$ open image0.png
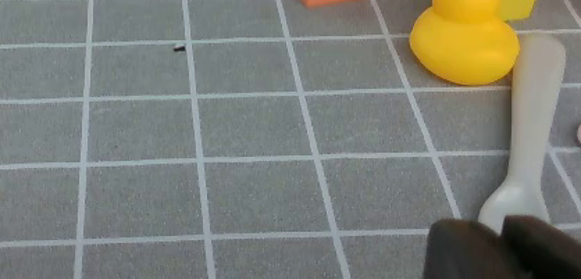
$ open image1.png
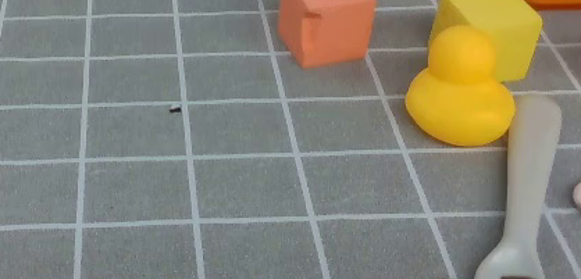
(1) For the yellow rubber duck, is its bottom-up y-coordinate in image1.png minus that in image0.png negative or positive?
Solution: Negative
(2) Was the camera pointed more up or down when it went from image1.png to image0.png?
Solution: Down
